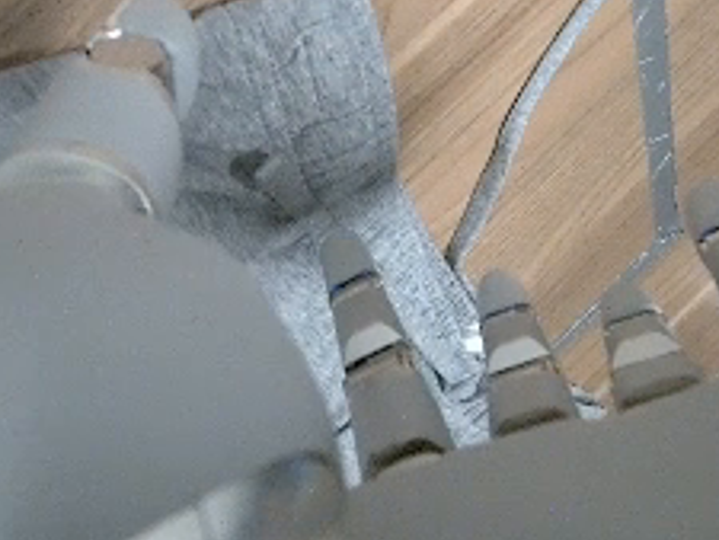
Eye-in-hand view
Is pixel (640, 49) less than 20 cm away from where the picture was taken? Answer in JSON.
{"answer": false}
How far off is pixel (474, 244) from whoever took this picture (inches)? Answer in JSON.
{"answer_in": 12.8}
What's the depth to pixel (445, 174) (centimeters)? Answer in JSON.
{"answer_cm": 29.2}
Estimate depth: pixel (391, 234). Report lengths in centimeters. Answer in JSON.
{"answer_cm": 23.9}
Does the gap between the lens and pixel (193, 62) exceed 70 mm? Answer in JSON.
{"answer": true}
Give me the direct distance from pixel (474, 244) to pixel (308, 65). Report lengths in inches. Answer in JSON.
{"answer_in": 5.8}
